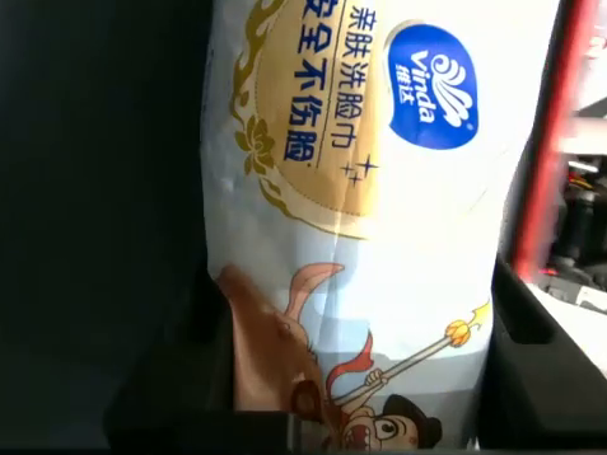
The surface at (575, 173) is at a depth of 97.6 cm.
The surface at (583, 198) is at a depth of 94.4 cm.
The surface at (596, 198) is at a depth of 92.7 cm.
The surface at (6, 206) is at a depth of 21.7 cm.
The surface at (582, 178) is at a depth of 97.5 cm.
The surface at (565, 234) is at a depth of 95.2 cm.
